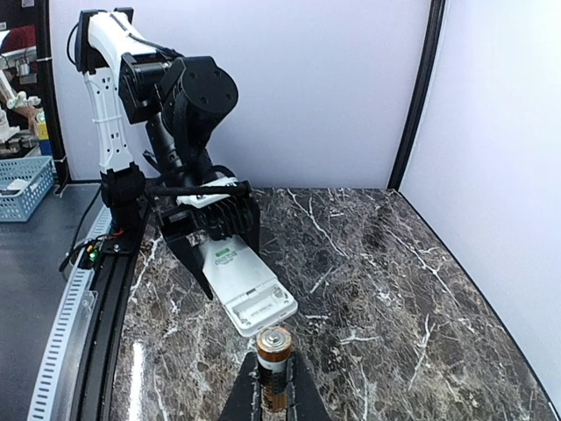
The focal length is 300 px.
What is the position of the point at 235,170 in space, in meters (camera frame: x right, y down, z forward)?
(-0.101, -0.111, 0.811)

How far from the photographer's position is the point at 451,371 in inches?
15.21

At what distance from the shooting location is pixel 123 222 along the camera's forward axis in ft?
1.89

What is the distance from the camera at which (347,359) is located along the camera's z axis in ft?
1.35

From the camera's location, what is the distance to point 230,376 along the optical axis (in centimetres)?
37.2

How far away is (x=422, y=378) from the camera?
1.246 feet

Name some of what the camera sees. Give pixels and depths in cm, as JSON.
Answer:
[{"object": "gold-tipped battery", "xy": [273, 351], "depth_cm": 8.1}, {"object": "remote control", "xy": [252, 288], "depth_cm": 26.5}]

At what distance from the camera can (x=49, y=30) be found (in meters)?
0.50

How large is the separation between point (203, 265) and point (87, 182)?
0.65 meters

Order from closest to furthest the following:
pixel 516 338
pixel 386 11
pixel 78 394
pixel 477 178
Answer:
pixel 78 394
pixel 516 338
pixel 477 178
pixel 386 11

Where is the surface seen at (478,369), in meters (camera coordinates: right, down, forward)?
(0.355, 0.273, 0.383)

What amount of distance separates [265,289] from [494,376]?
463mm

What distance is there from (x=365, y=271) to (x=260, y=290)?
374mm

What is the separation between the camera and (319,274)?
1.837 ft

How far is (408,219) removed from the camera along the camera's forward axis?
2.464 ft

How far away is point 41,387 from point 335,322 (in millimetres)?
473

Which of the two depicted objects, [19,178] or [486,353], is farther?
[19,178]

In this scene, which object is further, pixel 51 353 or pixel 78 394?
pixel 51 353
